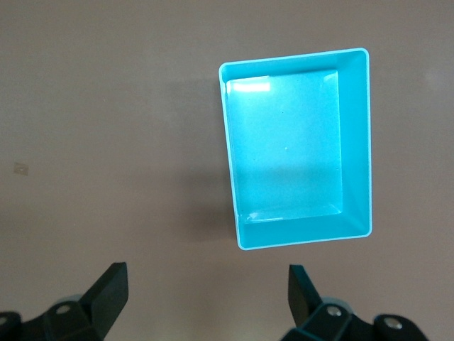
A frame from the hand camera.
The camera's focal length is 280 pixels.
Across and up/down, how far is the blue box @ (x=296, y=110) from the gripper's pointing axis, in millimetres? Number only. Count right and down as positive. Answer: (150, -136)
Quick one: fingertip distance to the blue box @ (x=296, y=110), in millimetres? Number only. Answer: 446
